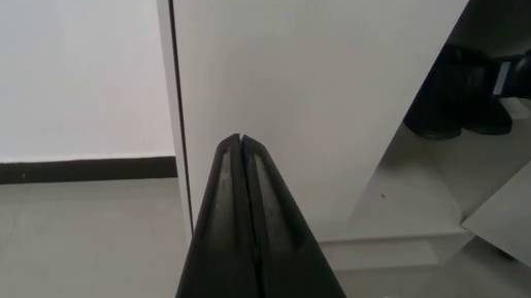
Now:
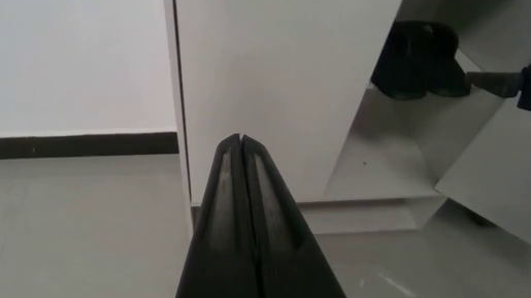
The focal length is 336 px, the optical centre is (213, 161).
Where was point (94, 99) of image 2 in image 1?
[86, 123]
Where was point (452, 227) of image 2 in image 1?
[479, 262]
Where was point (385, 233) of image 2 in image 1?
[405, 270]
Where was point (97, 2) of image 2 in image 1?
[86, 21]
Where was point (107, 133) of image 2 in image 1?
[102, 158]
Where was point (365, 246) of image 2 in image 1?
[383, 285]
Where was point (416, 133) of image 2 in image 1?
[441, 161]
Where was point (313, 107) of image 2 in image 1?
[334, 152]
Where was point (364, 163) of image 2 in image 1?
[384, 196]
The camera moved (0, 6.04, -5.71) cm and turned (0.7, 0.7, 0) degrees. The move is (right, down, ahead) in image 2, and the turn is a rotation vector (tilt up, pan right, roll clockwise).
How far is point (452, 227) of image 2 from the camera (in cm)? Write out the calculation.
In image 1: (479, 262)
Lens distortion: small
Without the rotation = (479, 262) rotated by (-0.7, -0.7, 0) degrees = (473, 266)
Disparity in y = 266 − 227 = 39 px
Pixels from centre = 266 − 161 = 105 px
Depth = (focal length × move down − pixels from centre × move ahead) / disparity = (336 × 6.04 − 105 × (-5.71)) / 39 = (2029.44 − (-599.55)) / 39 = 2628.99 / 39 = 67.4 cm
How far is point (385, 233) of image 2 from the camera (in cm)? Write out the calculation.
In image 1: (405, 270)
Lens distortion: small
Without the rotation = (405, 270) rotated by (-0.7, -0.7, 0) degrees = (400, 274)
Disparity in y = 274 − 233 = 41 px
Pixels from centre = 274 − 161 = 113 px
Depth = (focal length × move down − pixels from centre × move ahead) / disparity = (336 × 6.04 − 113 × (-5.71)) / 41 = (2029.44 − (-645.23)) / 41 = 2674.67 / 41 = 65.2 cm
